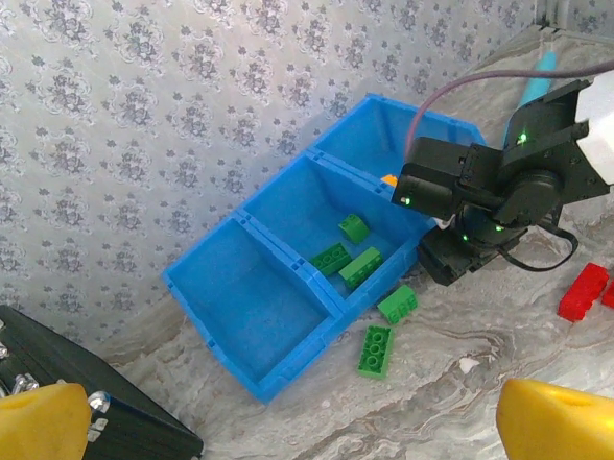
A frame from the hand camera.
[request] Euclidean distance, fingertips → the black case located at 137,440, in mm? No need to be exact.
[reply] 416
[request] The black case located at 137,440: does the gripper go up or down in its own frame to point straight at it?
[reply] down
